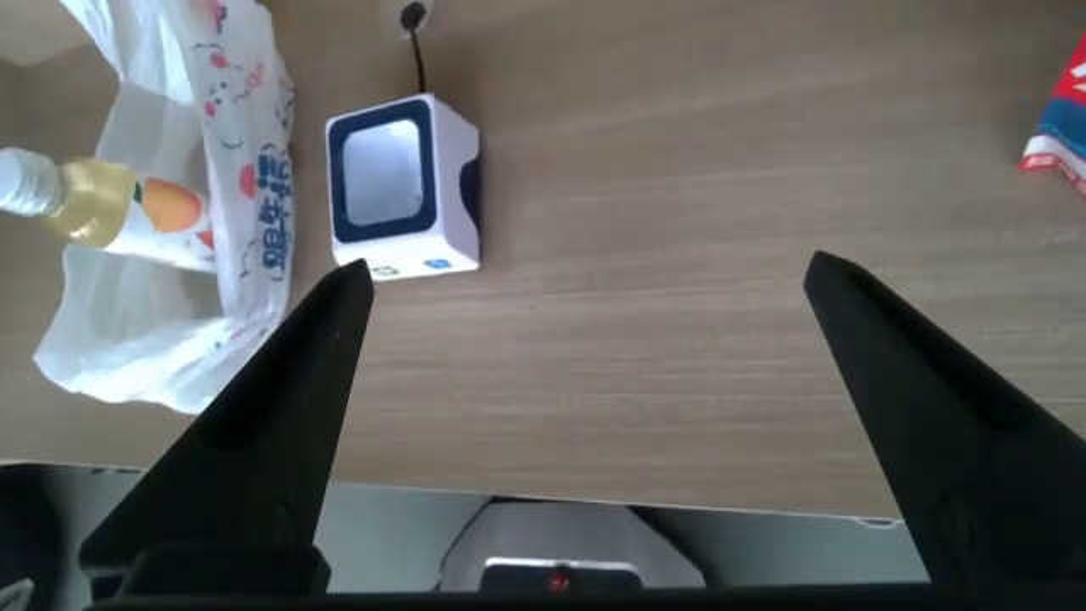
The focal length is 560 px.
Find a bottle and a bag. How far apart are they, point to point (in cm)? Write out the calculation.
Bottle: at (126, 213), depth ≈ 38.8 cm
Bag: at (133, 323), depth ≈ 45.5 cm
Gap in the image plane ≈ 9.3 cm
Depth gap = 45.5 - 38.8 = 6.7 cm
Straight-line distance = sqrt(gap in the image plane^2 + depth gap^2) = sqrt(9.3^2 + 6.7^2) = 11.5 cm
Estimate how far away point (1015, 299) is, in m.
0.281
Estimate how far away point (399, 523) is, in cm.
117.0
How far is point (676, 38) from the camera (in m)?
0.368
